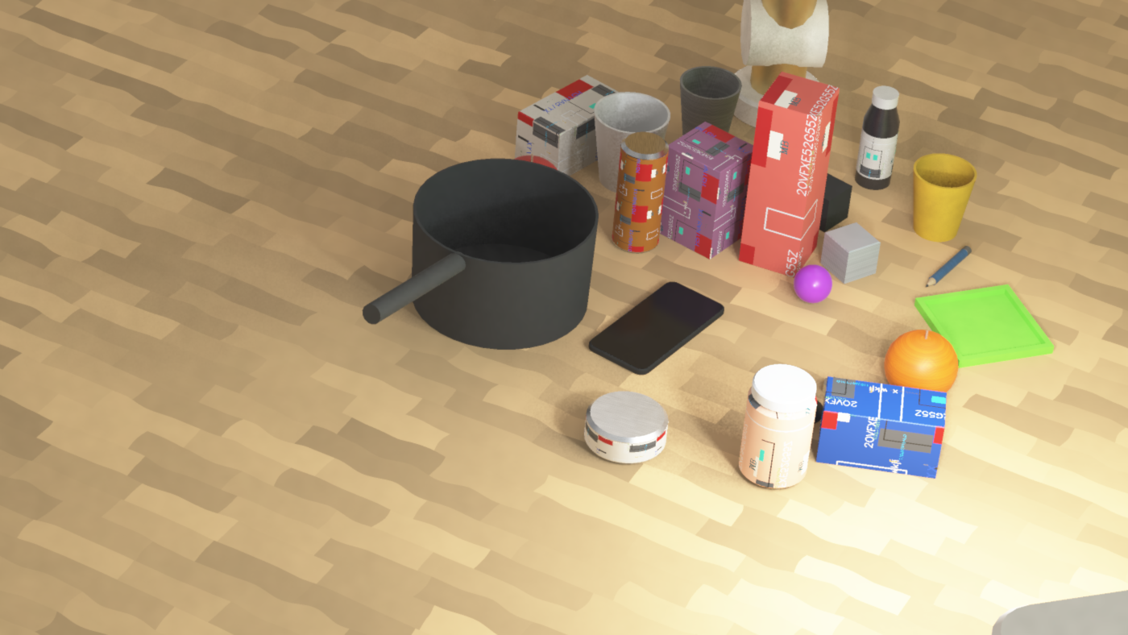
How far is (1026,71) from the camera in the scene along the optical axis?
12.721 feet

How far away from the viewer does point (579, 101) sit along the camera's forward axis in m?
3.622

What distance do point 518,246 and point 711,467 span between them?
16.59 inches

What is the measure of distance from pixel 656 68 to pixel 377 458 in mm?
841

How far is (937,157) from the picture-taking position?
3563 mm

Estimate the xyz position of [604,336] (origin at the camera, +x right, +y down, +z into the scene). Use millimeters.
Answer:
(44, 20, 3359)

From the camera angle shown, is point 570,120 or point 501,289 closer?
point 501,289

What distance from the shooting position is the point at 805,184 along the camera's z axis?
3.411 m

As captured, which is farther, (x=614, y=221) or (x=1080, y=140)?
(x=1080, y=140)

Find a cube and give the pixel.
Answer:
(850,253)

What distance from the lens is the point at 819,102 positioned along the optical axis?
3382mm

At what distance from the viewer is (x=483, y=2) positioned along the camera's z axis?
3.919 metres

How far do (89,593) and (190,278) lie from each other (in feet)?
1.714

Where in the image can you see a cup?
(941, 195)

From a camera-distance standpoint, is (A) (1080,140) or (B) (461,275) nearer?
(B) (461,275)

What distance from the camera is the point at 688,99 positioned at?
143.23 inches

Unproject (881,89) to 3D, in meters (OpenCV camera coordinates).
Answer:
(0.365, -0.262, 3.589)

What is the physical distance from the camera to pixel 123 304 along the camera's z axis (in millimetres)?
3358

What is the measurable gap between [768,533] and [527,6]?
1028 mm
